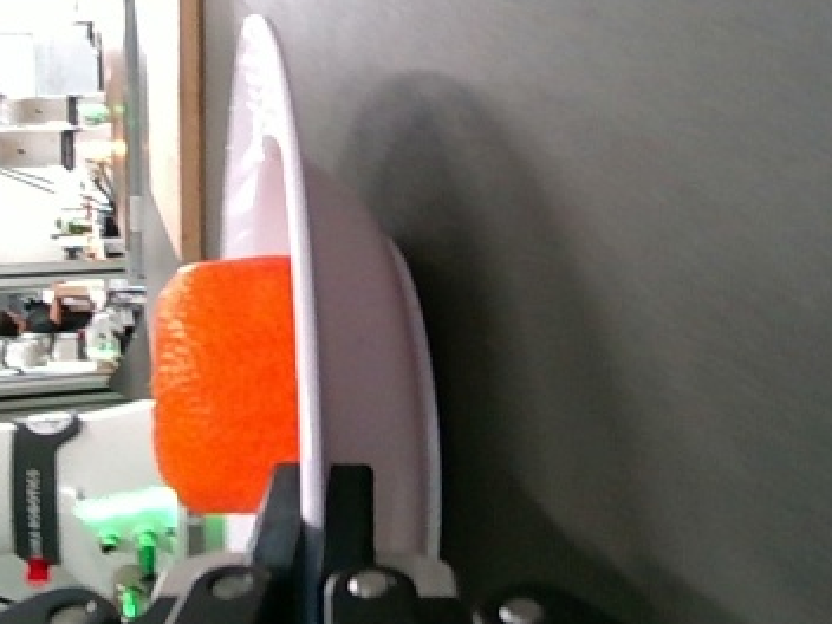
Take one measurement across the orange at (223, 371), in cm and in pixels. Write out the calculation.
Actual size ≈ 5.8 cm
Edge pixels: (219, 260), (229, 510)
Size in pixels = sqrt((229 - 219)^2 + (510 - 260)^2) = 250 px
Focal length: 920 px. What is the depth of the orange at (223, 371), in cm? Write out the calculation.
Depth = focal length * actual size / size in pixels = 920 * 5.8 / 250 = 21.3 cm
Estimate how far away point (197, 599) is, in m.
0.116
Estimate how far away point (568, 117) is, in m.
0.156
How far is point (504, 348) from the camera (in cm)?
18.2
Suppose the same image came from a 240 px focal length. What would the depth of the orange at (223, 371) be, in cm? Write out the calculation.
Depth = focal length * actual size / size in pixels = 240 * 5.8 / 250 = 5.6 cm
